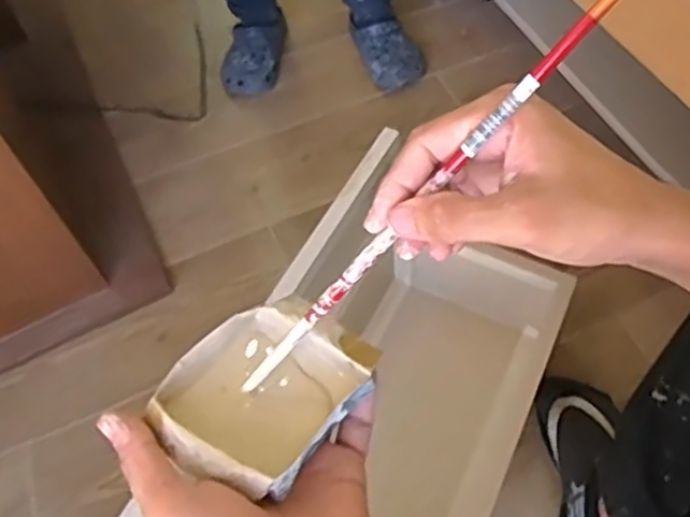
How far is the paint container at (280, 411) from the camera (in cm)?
38.1
